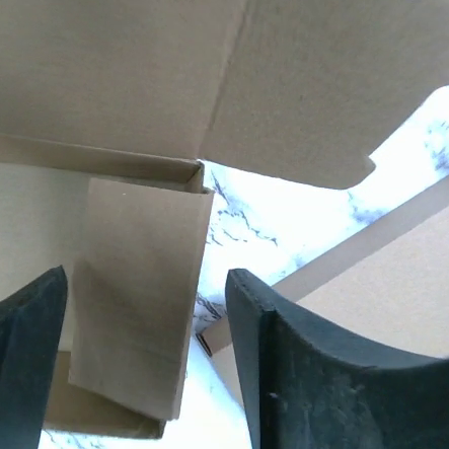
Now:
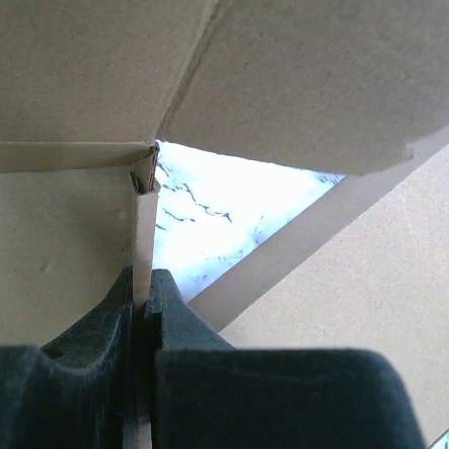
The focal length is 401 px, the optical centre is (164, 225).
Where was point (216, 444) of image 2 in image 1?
on the gripper
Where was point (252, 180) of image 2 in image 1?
[297, 214]
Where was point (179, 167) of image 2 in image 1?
[238, 198]
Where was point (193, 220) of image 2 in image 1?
[245, 241]
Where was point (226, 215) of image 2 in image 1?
[273, 239]
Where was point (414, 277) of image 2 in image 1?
[432, 307]
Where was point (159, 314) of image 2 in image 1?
on the gripper
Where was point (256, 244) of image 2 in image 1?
[298, 267]
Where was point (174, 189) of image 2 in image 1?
[233, 214]
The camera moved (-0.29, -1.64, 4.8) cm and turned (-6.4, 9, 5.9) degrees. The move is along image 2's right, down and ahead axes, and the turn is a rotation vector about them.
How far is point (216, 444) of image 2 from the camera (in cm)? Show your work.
In image 1: it moves with the camera, so can't triangulate
Depth by eye ≈ 3.0 cm
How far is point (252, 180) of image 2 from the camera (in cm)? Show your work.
In image 1: (297, 214)
Lens distortion: small
With the camera's turn undone = (297, 214) rotated by (6.4, -9, -5.9) degrees = (227, 160)
Disparity in x = 227 - 252 = -25 px
Pixels from centre = 227 - 164 = 63 px
Depth = (focal length × move right - pixels from centre × move ahead) / disparity = (401 × (-0.29) - 63 × 4.8) / (-25) = (-116.29 - 302.4) / (-25) = -418.69 / (-25) = 16.7 cm
